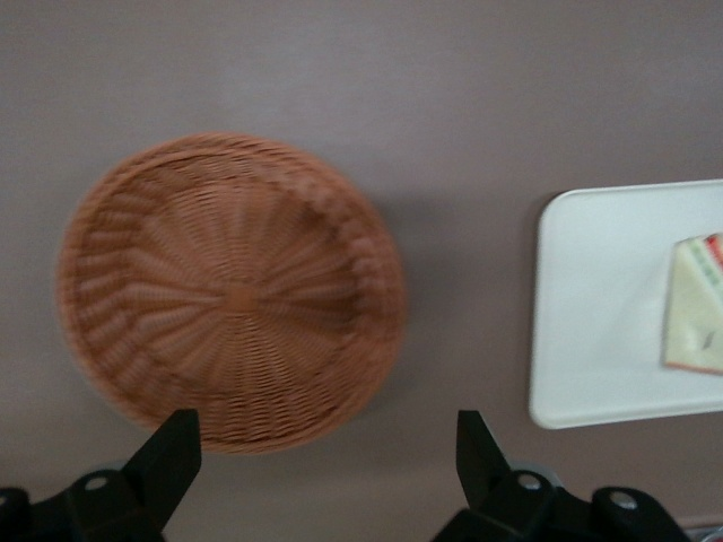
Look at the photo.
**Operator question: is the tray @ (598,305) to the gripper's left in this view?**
No

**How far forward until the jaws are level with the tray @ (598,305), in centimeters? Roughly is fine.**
30 cm

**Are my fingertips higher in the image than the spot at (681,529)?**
Yes

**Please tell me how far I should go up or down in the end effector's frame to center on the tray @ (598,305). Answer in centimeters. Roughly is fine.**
3 cm down

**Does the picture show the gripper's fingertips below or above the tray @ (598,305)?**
Below

